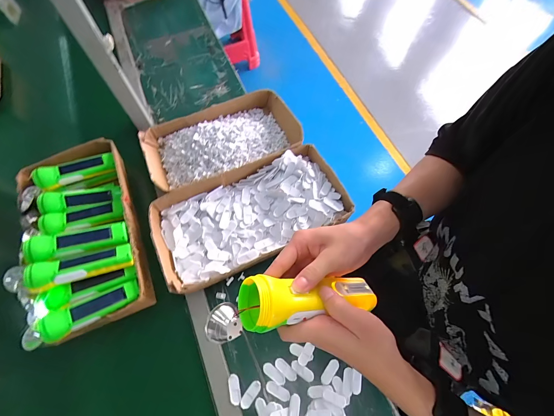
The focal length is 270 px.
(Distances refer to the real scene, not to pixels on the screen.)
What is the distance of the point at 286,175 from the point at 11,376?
772 mm

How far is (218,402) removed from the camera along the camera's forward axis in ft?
1.700

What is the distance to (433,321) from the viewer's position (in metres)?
0.384

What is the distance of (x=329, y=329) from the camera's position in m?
0.259

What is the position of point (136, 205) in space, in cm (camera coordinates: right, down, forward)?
(-40.4, -0.8, 76.4)

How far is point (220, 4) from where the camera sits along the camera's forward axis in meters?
1.429

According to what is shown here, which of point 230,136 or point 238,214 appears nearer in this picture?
point 238,214

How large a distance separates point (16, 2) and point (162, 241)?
143.3cm

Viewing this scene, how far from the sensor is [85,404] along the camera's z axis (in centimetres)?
64.9

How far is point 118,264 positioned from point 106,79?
0.418 m

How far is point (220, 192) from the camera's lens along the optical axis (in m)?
0.650

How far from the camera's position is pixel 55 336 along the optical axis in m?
0.467

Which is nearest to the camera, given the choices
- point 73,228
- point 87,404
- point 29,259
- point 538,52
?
point 538,52

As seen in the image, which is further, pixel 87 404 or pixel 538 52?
pixel 87 404

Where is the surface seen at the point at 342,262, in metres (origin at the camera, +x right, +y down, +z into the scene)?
(0.071, 0.058, 0.286)

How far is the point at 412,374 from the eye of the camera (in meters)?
0.254

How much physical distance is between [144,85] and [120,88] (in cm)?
22.6

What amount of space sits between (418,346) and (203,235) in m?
0.454

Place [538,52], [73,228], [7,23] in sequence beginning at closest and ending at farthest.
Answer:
[538,52] < [73,228] < [7,23]

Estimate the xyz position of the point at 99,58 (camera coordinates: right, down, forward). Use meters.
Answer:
(-0.375, -0.317, 0.561)

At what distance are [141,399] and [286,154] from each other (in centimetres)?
74.2

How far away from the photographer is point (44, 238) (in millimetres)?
505
